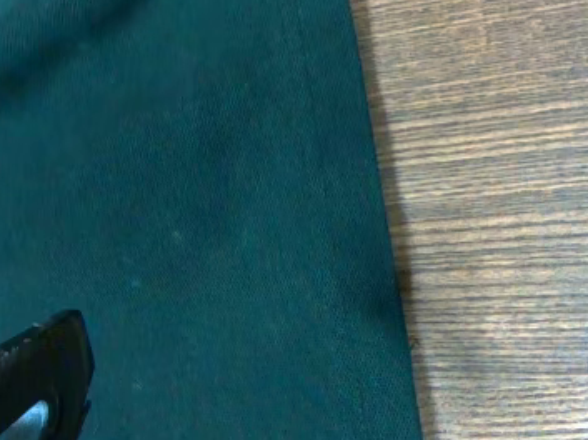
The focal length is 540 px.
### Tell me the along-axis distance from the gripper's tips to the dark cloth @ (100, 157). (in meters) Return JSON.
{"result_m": 0.075}

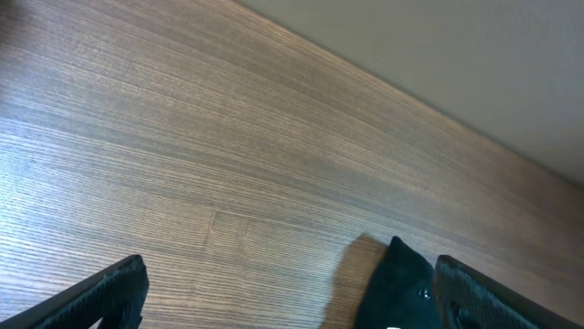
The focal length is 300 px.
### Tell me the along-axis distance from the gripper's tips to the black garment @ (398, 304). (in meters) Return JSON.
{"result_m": 0.187}

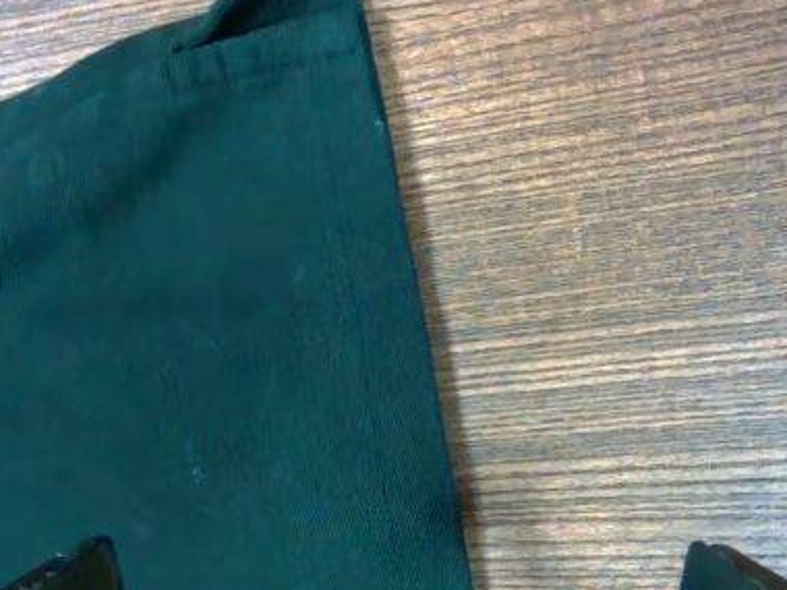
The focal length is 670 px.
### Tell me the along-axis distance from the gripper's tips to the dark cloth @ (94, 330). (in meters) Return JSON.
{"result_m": 0.083}

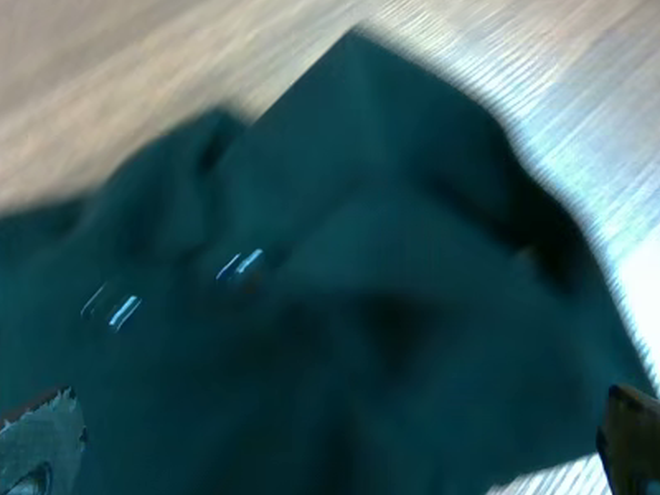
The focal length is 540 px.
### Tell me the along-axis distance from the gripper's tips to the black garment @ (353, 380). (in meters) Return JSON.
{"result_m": 0.101}

